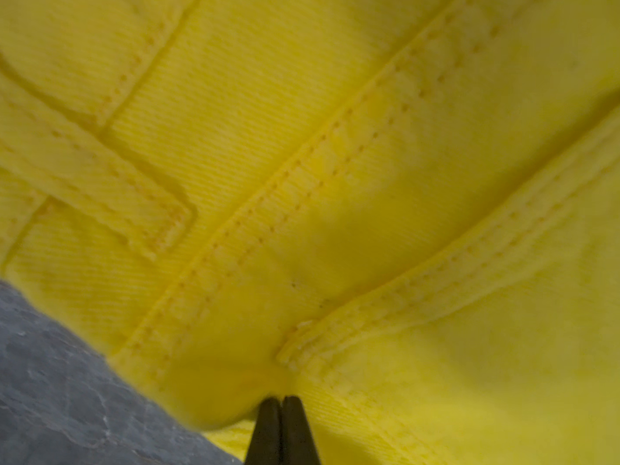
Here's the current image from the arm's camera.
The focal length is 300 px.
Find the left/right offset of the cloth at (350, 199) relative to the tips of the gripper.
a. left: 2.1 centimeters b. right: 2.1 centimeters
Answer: b
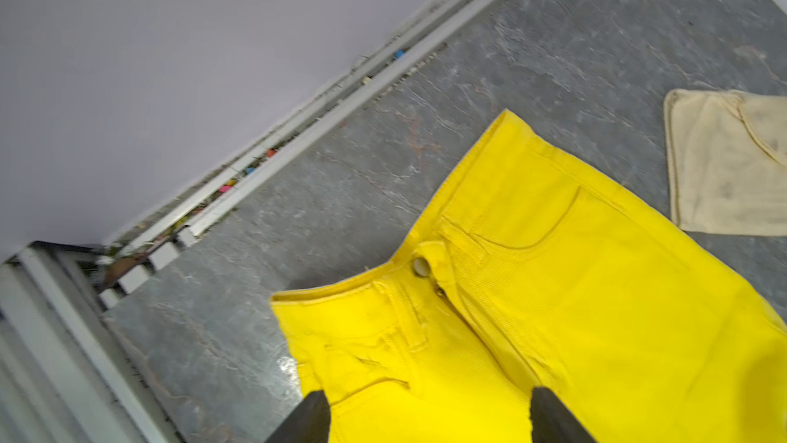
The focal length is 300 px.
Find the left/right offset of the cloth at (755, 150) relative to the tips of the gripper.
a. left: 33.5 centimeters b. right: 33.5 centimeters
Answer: b
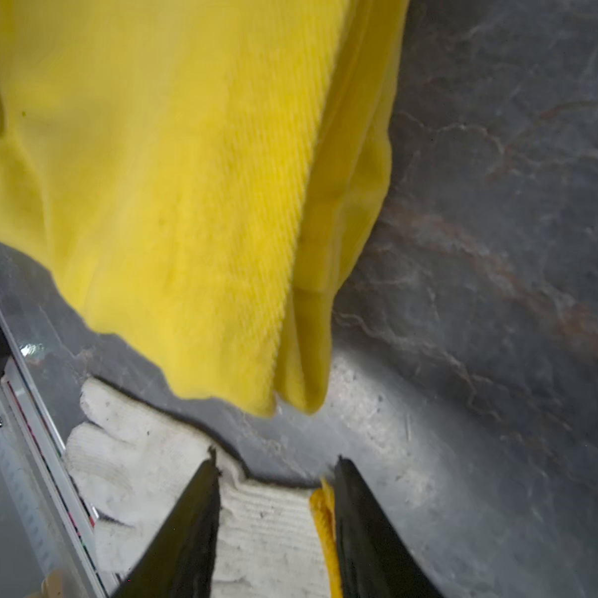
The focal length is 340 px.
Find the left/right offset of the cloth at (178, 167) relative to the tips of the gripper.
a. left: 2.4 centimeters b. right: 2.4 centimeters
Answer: a
